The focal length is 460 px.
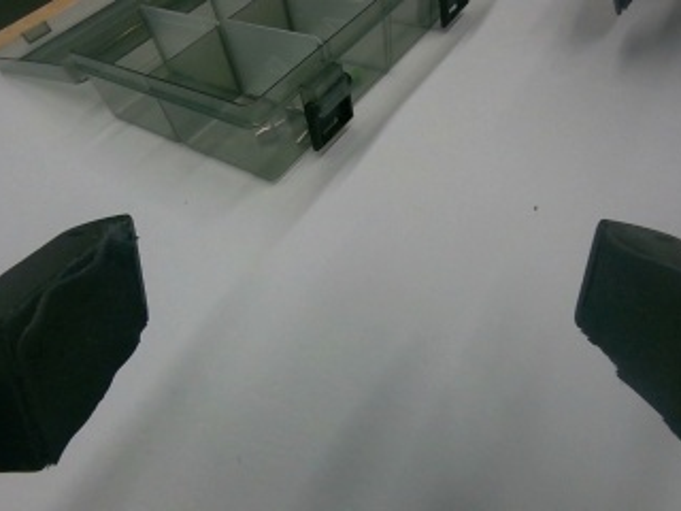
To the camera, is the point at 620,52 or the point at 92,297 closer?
the point at 92,297

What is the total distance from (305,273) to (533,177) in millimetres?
99

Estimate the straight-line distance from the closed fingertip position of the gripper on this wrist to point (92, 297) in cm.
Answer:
5.5

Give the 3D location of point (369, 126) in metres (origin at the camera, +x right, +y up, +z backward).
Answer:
(0.014, 0.062, -0.222)

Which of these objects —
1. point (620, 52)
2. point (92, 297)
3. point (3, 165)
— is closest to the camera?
point (92, 297)

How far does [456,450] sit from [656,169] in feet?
0.445

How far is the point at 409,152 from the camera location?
207mm

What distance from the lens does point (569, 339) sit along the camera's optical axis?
0.144 metres

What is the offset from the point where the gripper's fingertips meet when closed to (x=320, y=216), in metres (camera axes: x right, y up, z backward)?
(-0.010, 0.012, -0.083)

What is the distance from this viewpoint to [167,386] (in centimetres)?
15.3

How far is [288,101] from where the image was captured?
0.605ft

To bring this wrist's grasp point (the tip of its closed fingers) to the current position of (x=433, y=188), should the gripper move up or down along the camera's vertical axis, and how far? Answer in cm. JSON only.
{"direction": "up", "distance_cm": 2.3}

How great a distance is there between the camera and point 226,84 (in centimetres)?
24.0

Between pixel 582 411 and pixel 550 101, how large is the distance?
0.145m

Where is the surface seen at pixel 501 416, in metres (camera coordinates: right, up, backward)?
(0.046, -0.046, -0.133)

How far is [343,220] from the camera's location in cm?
18.7

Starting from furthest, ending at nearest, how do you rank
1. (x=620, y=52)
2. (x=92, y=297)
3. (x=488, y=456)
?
1. (x=620, y=52)
2. (x=488, y=456)
3. (x=92, y=297)

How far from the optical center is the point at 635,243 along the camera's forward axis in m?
0.078

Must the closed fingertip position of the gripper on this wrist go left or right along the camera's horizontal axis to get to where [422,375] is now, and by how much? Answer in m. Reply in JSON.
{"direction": "right", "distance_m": 0.024}

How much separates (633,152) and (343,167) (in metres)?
0.118

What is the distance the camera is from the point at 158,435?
0.469 ft

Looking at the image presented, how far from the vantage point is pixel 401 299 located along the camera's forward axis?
16.1cm

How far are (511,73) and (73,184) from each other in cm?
22.8

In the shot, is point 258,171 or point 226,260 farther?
point 258,171

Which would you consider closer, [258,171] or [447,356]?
[447,356]

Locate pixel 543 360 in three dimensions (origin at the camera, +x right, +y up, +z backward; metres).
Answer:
(0.061, -0.032, -0.141)

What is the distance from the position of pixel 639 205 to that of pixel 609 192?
0.036ft
